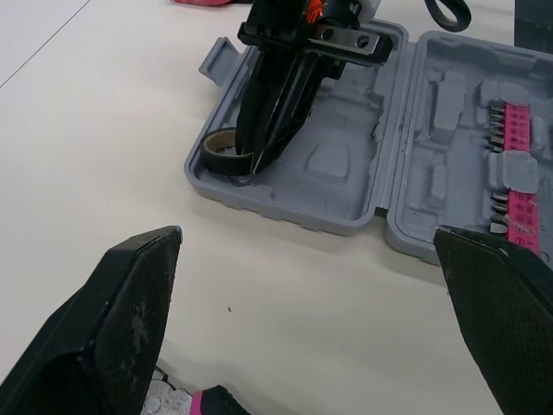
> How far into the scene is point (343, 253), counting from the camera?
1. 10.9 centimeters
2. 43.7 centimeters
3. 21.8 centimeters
3. 21.8 centimeters
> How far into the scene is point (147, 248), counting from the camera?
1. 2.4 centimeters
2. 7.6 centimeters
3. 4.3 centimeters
2. 7.6 centimeters
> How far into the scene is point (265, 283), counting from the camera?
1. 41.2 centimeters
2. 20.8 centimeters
2. 20.8 centimeters
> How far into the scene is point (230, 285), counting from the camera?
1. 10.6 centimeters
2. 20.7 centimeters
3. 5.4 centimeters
2. 20.7 centimeters
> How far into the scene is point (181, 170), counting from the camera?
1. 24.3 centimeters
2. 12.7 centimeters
1. 24.3 centimeters
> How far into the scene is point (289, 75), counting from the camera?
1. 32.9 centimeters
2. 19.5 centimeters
2. 19.5 centimeters
